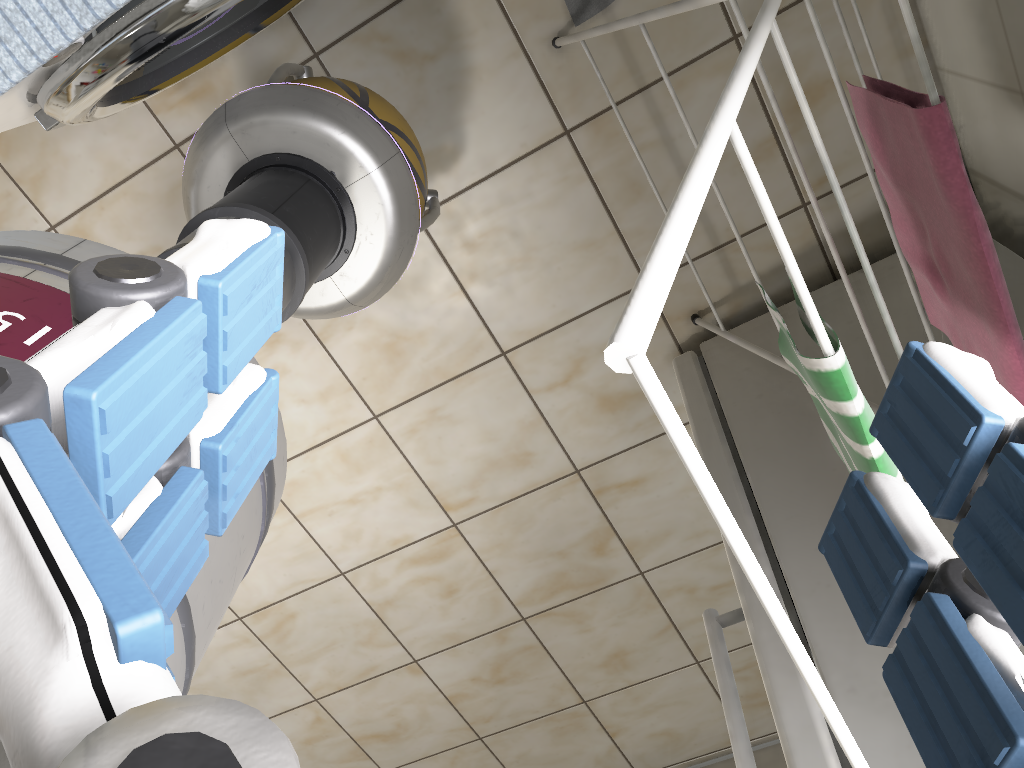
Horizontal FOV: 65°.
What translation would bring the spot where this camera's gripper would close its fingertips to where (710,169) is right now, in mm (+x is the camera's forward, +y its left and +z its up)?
(256, -88, 112)

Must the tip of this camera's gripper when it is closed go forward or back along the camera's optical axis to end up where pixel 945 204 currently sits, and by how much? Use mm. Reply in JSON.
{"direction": "forward", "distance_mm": 586}

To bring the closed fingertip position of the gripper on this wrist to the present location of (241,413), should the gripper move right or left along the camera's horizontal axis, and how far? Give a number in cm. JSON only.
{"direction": "left", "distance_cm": 5.7}

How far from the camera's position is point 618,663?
213.1 cm

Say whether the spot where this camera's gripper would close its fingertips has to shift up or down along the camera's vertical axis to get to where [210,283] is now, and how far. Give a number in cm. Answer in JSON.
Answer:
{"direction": "up", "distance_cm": 2.0}

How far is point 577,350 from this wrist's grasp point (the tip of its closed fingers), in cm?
156.8

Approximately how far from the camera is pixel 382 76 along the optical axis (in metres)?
1.470

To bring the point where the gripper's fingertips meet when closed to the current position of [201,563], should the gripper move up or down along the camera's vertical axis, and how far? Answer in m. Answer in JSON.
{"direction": "down", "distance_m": 0.023}

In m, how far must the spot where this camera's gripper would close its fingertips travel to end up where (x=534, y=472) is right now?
1.724

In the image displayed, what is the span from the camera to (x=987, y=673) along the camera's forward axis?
0.112m

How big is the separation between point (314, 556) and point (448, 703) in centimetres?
59.6

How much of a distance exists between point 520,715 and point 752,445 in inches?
51.59

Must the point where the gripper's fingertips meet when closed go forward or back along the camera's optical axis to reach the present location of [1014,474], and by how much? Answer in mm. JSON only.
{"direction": "back", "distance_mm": 38}

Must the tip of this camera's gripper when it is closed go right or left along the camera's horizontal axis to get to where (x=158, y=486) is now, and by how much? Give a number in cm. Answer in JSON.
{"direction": "left", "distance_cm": 6.2}

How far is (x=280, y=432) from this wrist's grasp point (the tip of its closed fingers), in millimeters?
538

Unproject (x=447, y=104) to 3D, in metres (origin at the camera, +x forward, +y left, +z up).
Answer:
(1.488, 0.119, 0.514)

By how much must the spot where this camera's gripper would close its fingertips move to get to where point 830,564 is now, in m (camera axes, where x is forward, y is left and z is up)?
(0.010, -0.051, -0.030)

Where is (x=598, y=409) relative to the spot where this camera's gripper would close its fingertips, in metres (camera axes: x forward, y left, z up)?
(1.626, -0.178, -0.051)

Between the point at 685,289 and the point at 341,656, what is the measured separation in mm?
1336

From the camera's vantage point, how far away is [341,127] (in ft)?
3.732
